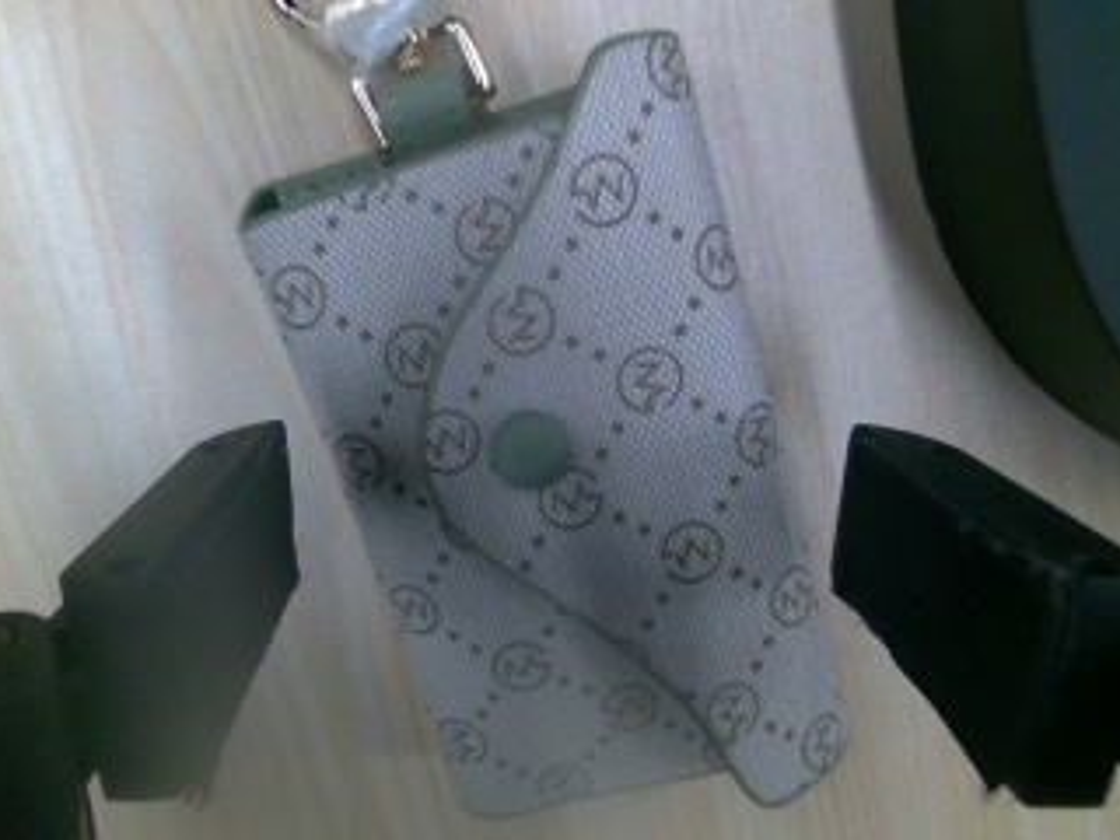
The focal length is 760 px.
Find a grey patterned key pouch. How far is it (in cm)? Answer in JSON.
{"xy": [505, 295], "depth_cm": 9.3}
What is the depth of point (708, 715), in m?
0.10
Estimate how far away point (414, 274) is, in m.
0.10
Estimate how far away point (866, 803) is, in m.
0.14
